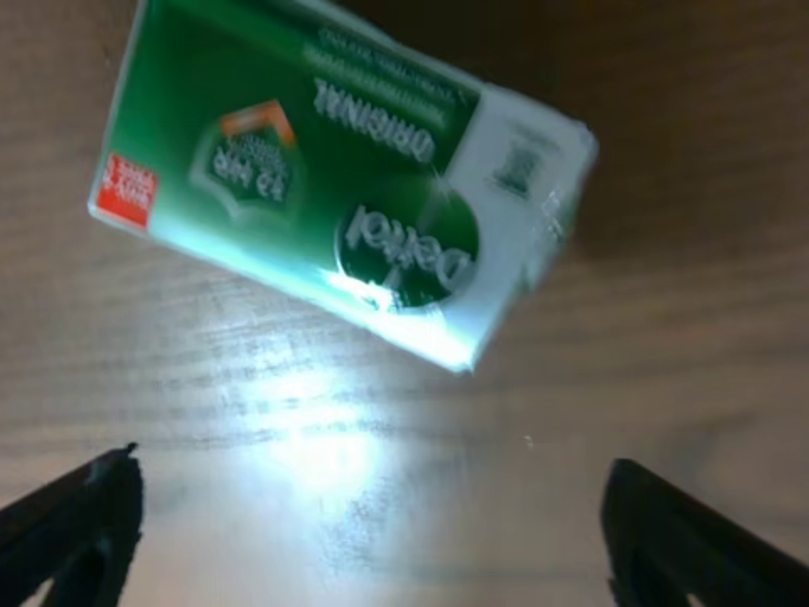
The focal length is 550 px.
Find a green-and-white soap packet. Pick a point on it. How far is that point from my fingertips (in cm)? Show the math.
Where the fingertips would meet: at (364, 502), depth: about 9.5 cm
Green-and-white soap packet: at (339, 176), depth: about 10.0 cm
Forward = object depth - fingertip depth = 10.0 - 9.5 = 0.5 cm
Right of the fingertips: about -0.5 cm
Down from the fingertips: about -5.8 cm
Distance = sqrt(forward^2 + right^2 + down^2) = sqrt(0.5^2 + (-0.5)^2 + (-5.8)^2) = 5.8 cm
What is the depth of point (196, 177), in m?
0.102
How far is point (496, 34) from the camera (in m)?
0.119
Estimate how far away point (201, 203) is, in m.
0.103
